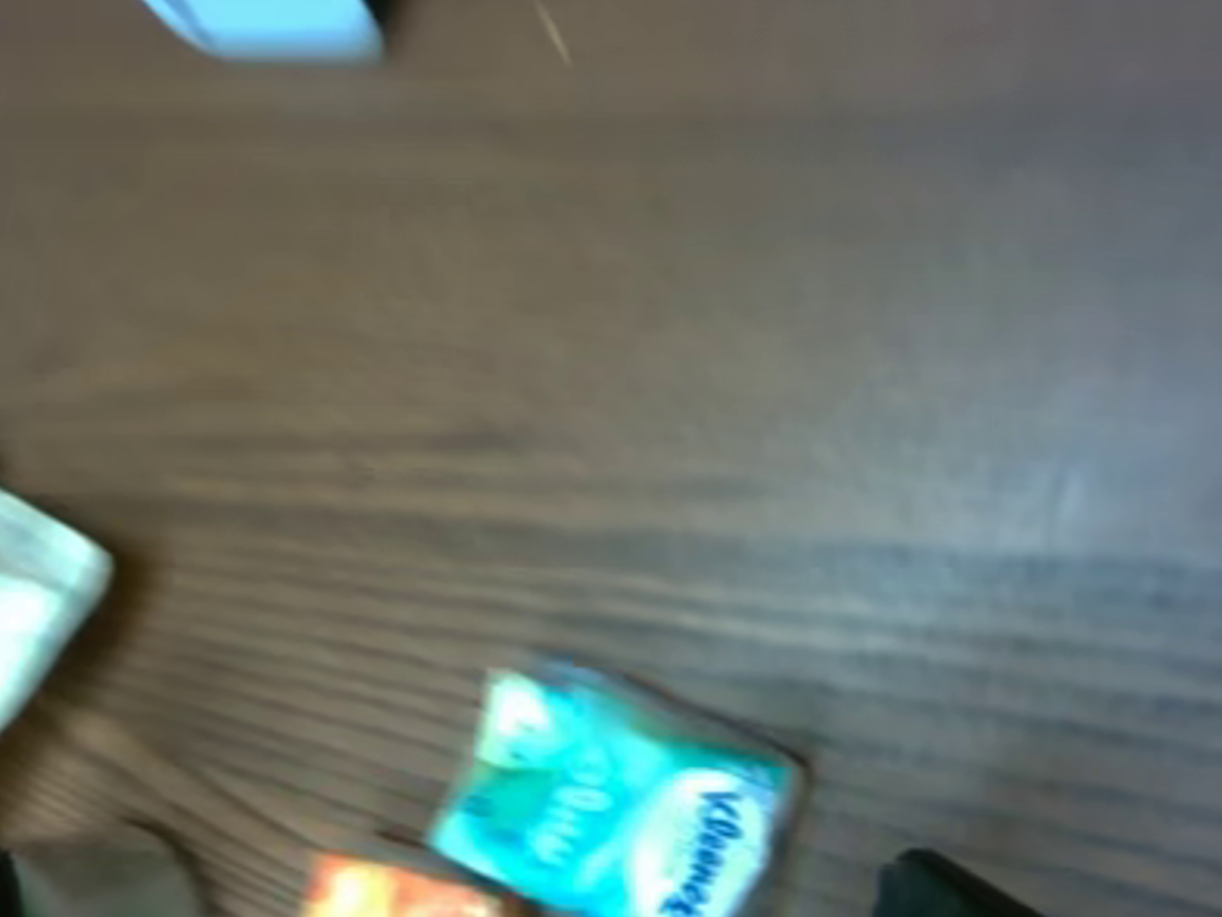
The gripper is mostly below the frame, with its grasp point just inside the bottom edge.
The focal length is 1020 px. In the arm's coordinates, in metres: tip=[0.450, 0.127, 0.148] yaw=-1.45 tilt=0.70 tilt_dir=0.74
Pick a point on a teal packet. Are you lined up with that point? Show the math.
Teal packet: pixel (621, 806)
Where the gripper would land if lowered straight down: (740, 768)
Offset right in the picture ≈ -0.025 m
Offset up in the picture ≈ -0.009 m
Picture right, in the arm's axes = (cos(yaw), sin(yaw)) = (cos(-1.45), sin(-1.45)) = (0.121, -0.993)
Picture up, in the arm's axes = (-sin(yaw), cos(yaw)) = (0.993, 0.121)
Move = offset right * picture right + offset up * picture up = -0.025 * (0.121, -0.993) + (-0.009) * (0.993, 0.121) = (-0.012, 0.024) m
Target = tip + move = (0.450, 0.127) + (-0.012, 0.024) = (0.438, 0.151) m
Length of the move = sqrt((-0.012)^2 + 0.024^2) = 0.027 m
Lined up (within 0.02 m)? 0.027 >= 0.02, so no
